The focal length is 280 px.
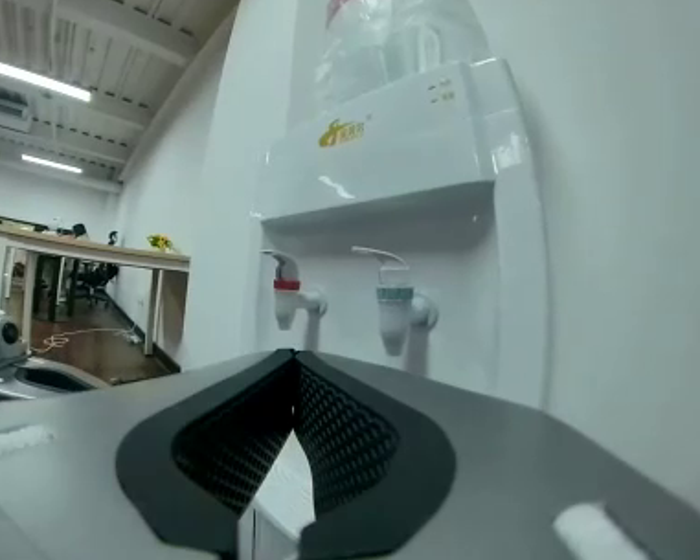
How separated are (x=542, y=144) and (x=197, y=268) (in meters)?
1.05

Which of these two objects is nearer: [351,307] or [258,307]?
[351,307]

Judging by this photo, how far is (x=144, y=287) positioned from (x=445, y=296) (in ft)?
9.05

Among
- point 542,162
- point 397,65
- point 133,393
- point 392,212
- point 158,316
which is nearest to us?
point 133,393

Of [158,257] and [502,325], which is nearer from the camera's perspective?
[502,325]

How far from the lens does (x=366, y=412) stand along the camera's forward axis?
7.4 centimetres

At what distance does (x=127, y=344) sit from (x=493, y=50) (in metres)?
2.93

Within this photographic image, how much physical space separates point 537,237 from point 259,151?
2.336 feet

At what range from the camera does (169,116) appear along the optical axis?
2.28 metres

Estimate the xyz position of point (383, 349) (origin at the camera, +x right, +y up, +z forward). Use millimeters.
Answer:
(30, -62, 254)

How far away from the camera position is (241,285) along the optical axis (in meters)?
0.69

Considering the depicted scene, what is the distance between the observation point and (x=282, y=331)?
32.2cm

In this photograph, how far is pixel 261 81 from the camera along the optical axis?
27.92 inches

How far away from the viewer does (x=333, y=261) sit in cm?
29.2

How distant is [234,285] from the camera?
2.346ft

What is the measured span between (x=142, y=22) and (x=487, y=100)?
3.15 meters

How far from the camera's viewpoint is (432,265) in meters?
0.23

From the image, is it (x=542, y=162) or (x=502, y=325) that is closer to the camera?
(x=502, y=325)

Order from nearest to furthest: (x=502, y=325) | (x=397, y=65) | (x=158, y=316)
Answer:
(x=502, y=325) < (x=397, y=65) < (x=158, y=316)

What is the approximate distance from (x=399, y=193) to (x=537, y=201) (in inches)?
3.77

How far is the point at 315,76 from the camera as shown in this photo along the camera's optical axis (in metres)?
0.69

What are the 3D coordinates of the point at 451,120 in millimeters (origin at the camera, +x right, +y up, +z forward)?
(78, 112, 180)

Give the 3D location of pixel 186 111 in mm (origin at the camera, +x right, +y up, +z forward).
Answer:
(-1462, 1497, 1919)
